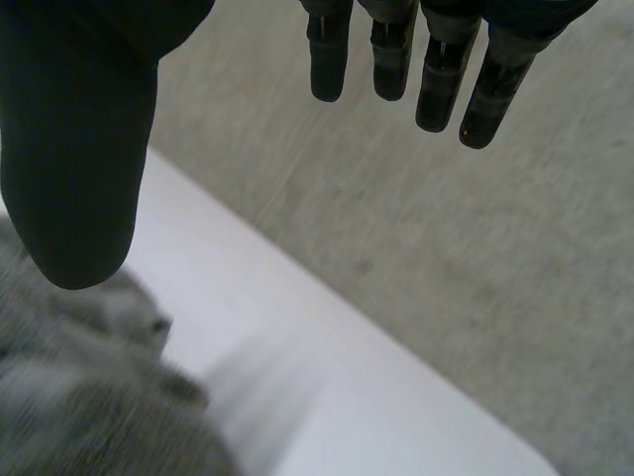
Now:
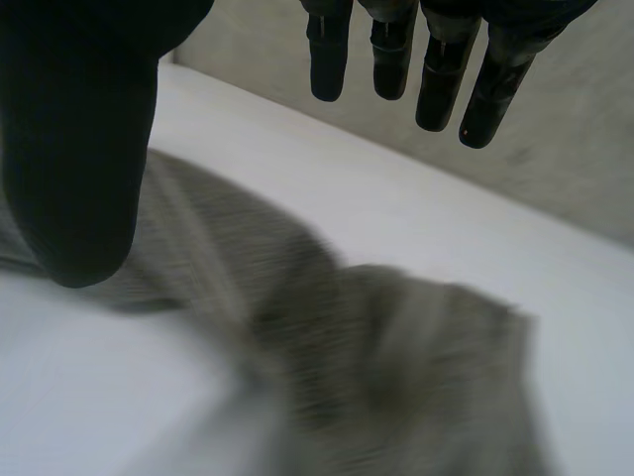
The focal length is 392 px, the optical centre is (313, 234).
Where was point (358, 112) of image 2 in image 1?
[232, 186]
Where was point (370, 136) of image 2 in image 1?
[239, 211]
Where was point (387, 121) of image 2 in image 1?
[257, 202]
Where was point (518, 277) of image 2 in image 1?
[327, 386]
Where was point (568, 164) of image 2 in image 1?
[398, 284]
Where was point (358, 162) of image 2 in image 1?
[214, 236]
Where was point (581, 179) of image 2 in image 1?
[407, 300]
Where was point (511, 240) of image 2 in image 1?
[334, 346]
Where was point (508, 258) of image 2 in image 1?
[325, 365]
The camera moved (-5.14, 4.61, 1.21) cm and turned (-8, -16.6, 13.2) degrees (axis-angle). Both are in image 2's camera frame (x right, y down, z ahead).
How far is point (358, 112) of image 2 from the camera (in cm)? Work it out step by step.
In image 1: (232, 186)
Lens distortion: small
With the camera's turn undone = (232, 186) rotated by (8, 16.6, -13.2) degrees = (330, 138)
Disparity in x = 330 − 358 = -28 px
Pixels from centre = 330 − 313 = 17 px
Depth = (focal length × move right − pixels from centre × move ahead) / disparity = (392 × (-5.14) − 17 × 1.21) / (-28) = (-2014.88 − 20.57) / (-28) = -2035.45 / (-28) = 72.7 cm
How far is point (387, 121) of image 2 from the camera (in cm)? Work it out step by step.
In image 1: (257, 202)
Lens distortion: small
With the camera's turn undone = (257, 202) rotated by (8, 16.6, -13.2) degrees = (358, 147)
Disparity in x = 358 − 387 = -29 px
Pixels from centre = 358 − 313 = 45 px
Depth = (focal length × move right − pixels from centre × move ahead) / disparity = (392 × (-5.14) − 45 × 1.21) / (-29) = (-2014.88 − 54.45) / (-29) = -2069.33 / (-29) = 71.4 cm
